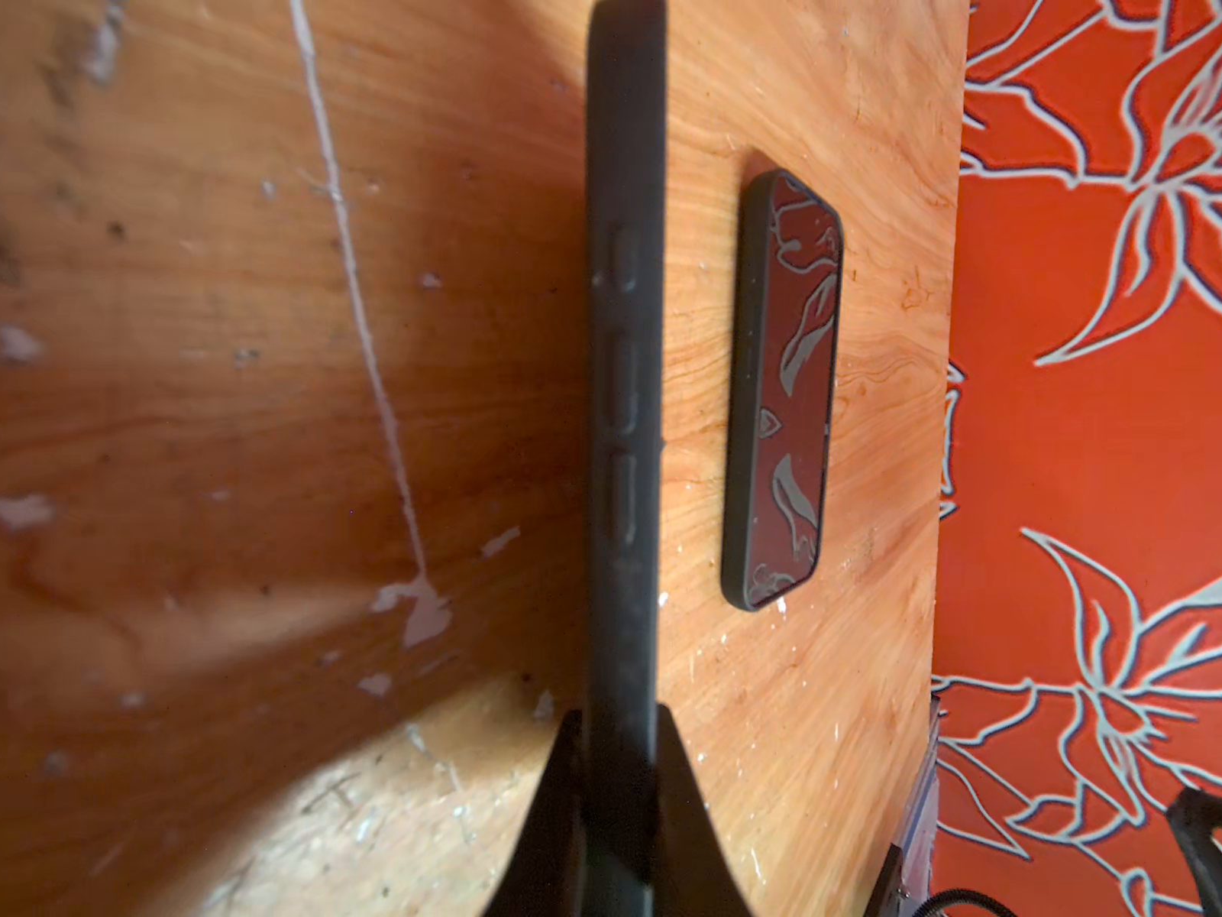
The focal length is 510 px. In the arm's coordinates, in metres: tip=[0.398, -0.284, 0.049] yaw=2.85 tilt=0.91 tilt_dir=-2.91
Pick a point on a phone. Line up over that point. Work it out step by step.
Phone: at (790, 246)
Going straight down, the gripper lands at: (496, 680)
Error right in the picture ≈ 0.118 m
Error up in the picture ≈ 0.111 m
Picture right, in the arm's axes = (cos(yaw), sin(yaw)) = (cos(2.85), sin(2.85)) = (-0.958, 0.287)
Picture up, in the arm's axes = (-sin(yaw), cos(yaw)) = (-0.287, -0.958)
Move = error right × picture right + error up × picture up = 0.118 × (-0.958, 0.287) + 0.111 × (-0.287, -0.958) = (-0.145, -0.072) m
Target = tip + move = (0.398, -0.284) + (-0.145, -0.072) = (0.253, -0.356) m
Length of the move = √((-0.145)² + (-0.072)²) = 0.162 m
Lined up before the move (within 0.02 m)? 0.162 ≥ 0.02, so no
